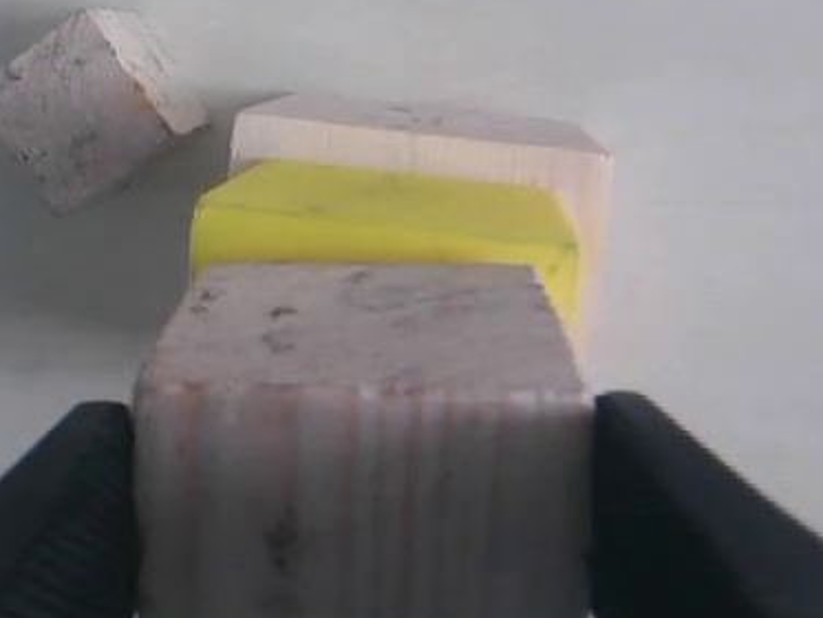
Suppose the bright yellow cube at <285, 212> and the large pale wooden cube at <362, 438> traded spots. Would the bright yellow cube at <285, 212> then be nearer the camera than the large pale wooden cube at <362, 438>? yes
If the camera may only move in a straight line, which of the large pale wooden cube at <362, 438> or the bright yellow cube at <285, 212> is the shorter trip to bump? the large pale wooden cube
